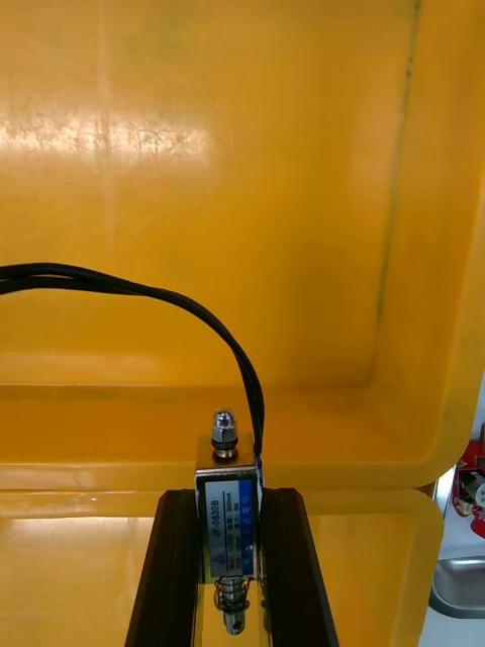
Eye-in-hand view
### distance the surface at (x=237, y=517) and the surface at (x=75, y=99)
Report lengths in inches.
7.8 inches.

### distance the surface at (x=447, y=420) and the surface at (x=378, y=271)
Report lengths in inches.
3.4 inches.

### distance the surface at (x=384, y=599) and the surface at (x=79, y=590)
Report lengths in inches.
7.9 inches.

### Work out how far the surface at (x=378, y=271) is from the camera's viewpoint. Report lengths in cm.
22.3 centimetres.

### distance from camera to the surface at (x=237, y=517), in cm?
9.5 centimetres.

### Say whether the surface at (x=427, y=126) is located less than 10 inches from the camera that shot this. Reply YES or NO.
YES.

